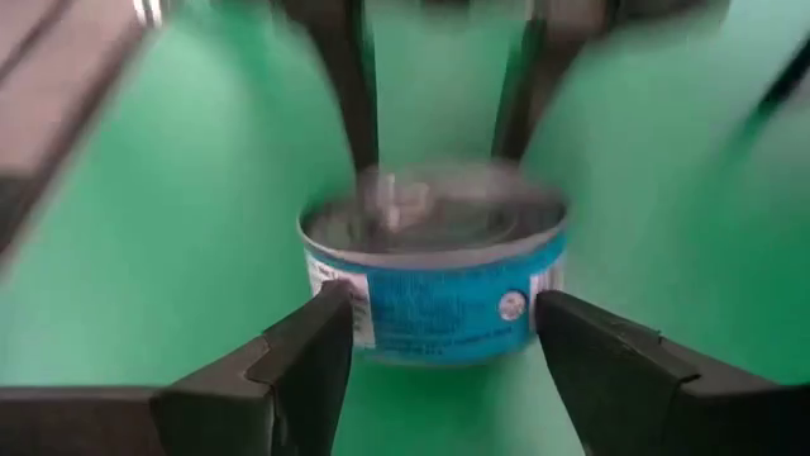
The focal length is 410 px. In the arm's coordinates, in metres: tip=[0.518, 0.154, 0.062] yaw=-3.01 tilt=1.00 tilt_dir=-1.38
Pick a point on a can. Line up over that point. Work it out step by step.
Can: at (448, 259)
Where the gripper would land: (448, 299)
Offset right in the image ≈ 0.000 m
Offset up in the image ≈ 0.003 m
Image right, in the arm's axes = (cos(yaw), sin(yaw)) = (cos(-3.01), sin(-3.01)) = (-0.991, -0.131)
Image up, in the arm's axes = (-sin(yaw), cos(yaw)) = (0.131, -0.991)
Move = offset right × image right + offset up × image up = 0.000 × (-0.991, -0.131) + 0.003 × (0.131, -0.991) = (0.000, -0.003) m
Target = tip + move = (0.518, 0.154) + (0.000, -0.003) = (0.518, 0.151) m
Distance to move = √(0.000² + (-0.003)²) = 0.003 m
Lined up already (within 0.02 m)? 0.003 < 0.02, so yes
